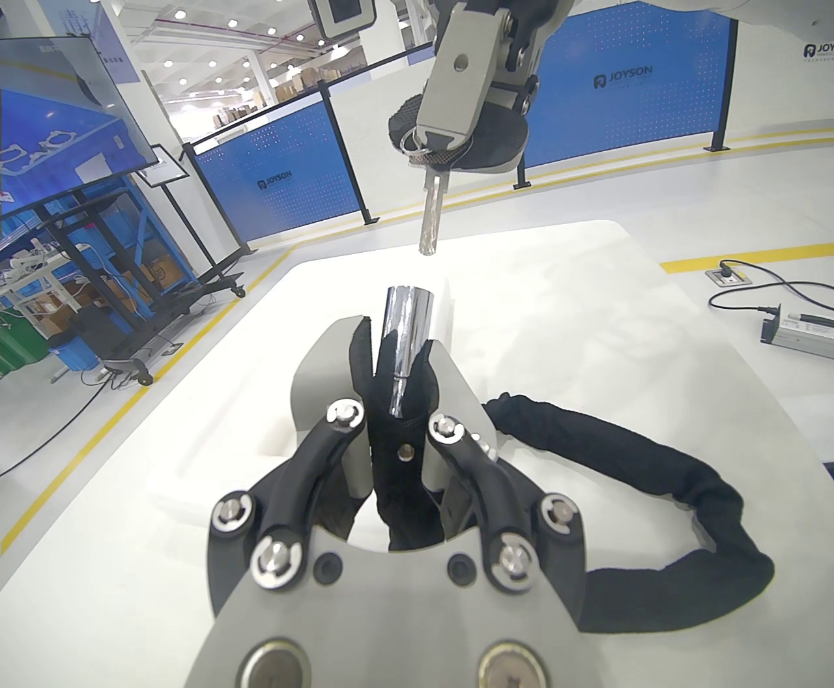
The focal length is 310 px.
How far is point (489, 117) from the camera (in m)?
0.133
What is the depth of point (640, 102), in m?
2.061
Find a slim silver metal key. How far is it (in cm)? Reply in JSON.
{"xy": [431, 214], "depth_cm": 13.7}
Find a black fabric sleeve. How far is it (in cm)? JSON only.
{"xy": [651, 468], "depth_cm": 17.6}
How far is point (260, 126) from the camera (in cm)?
276.0
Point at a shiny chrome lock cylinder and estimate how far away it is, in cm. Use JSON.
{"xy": [406, 340], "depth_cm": 11.4}
